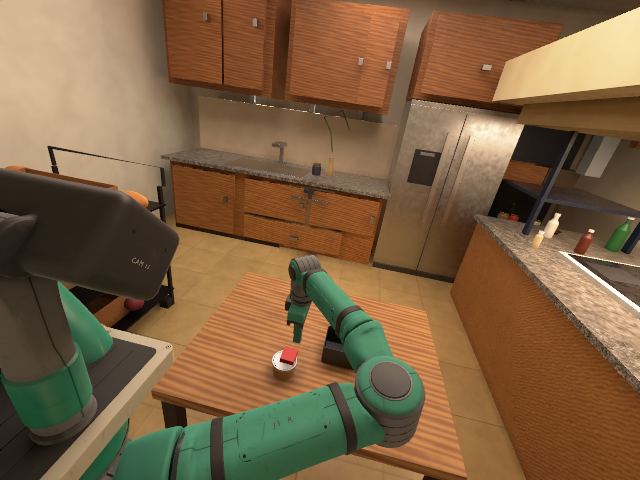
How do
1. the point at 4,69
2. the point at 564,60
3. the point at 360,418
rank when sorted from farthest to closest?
the point at 4,69 → the point at 564,60 → the point at 360,418

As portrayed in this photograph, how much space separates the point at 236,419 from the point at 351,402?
0.165 m

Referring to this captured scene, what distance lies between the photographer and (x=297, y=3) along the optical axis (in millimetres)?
2668

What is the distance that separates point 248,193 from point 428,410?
2.949m

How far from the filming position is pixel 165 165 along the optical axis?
3.816 m

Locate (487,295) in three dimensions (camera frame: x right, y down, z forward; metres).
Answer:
(1.413, 0.468, 2.388)

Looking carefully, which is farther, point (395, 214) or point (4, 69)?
point (395, 214)

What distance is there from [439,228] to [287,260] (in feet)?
5.891

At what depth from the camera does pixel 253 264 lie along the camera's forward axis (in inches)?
126.59

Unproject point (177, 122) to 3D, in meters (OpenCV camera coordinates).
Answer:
(-1.954, -1.611, 3.881)

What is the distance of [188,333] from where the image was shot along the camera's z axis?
2.193 m

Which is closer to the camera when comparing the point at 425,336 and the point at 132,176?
the point at 425,336

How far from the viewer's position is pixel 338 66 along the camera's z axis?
2745 millimetres

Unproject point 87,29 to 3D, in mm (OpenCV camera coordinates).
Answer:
(-2056, -1862, 2503)

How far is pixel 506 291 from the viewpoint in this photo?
6.974ft

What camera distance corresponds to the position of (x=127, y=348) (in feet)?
1.145

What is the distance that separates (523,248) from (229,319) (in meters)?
2.197

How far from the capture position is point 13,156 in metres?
2.161

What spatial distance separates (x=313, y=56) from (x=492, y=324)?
2.876 metres

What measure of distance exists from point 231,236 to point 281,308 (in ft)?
8.611

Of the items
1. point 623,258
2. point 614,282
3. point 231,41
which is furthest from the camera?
point 231,41

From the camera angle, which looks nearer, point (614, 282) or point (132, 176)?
point (614, 282)

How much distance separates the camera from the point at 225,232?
3.663 meters
